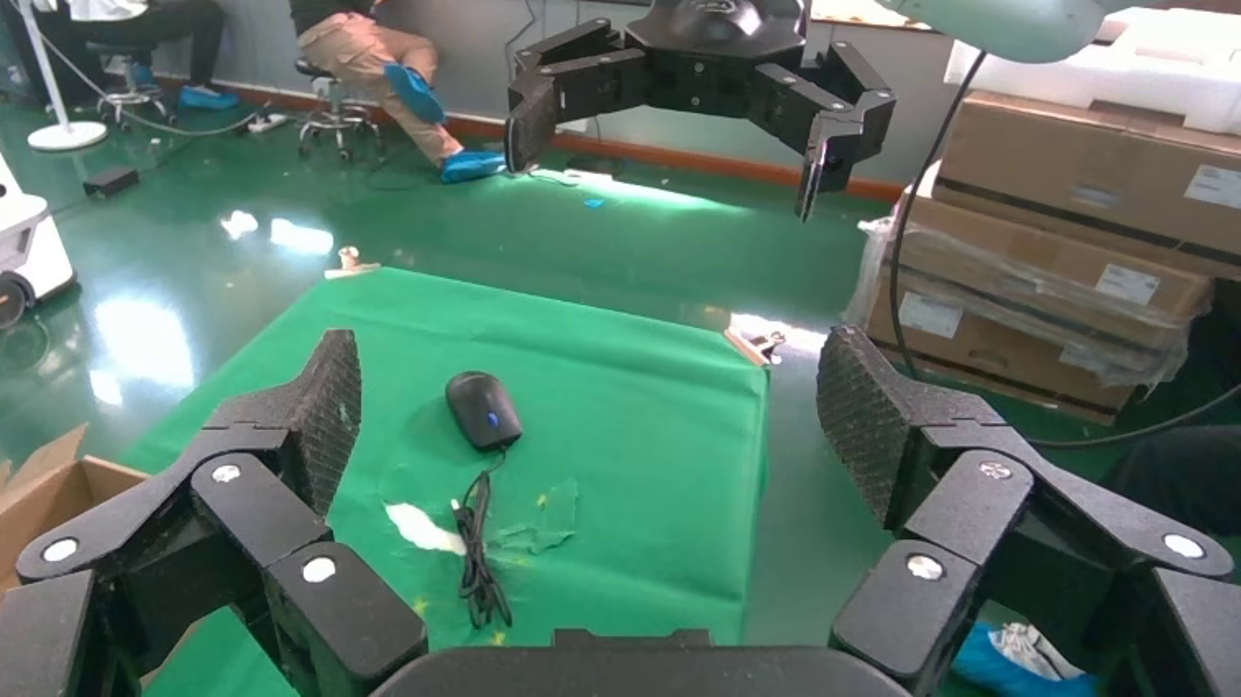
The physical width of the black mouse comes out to 0.057 metres.
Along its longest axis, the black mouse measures 0.088 metres.
